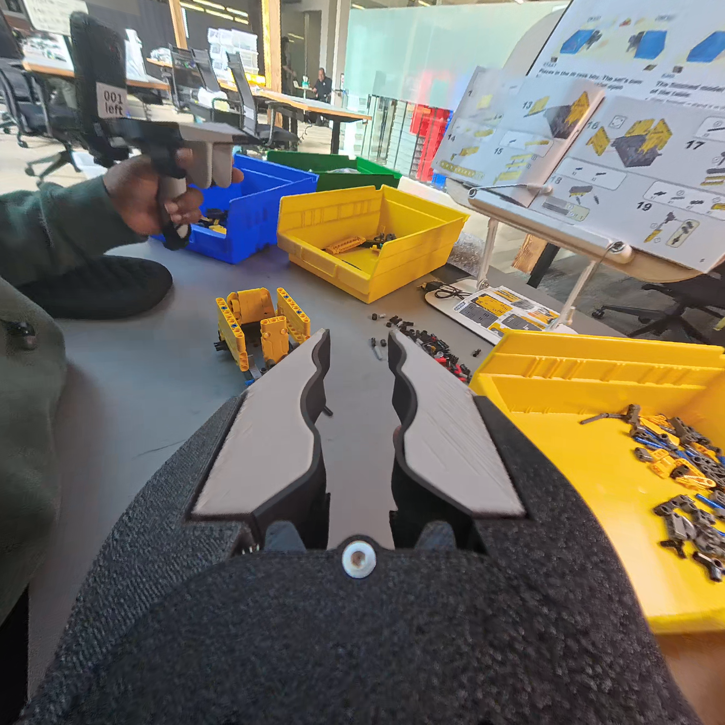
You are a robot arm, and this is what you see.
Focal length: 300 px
measured depth of the surface at (x=96, y=413) = 0.27m.
measured depth of the surface at (x=63, y=406) = 0.27m.
measured depth of the surface at (x=635, y=326) = 2.11m.
measured depth of the surface at (x=229, y=105) = 2.12m.
